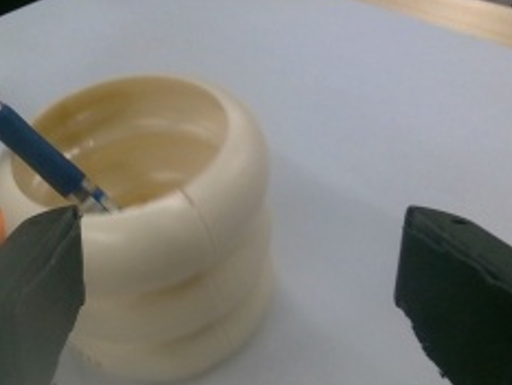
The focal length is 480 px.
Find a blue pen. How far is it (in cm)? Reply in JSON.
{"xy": [29, 144], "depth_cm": 16.7}
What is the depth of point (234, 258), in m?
0.169
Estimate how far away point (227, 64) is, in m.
0.379
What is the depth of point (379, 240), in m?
0.241
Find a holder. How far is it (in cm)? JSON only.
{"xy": [161, 227], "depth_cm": 14.2}
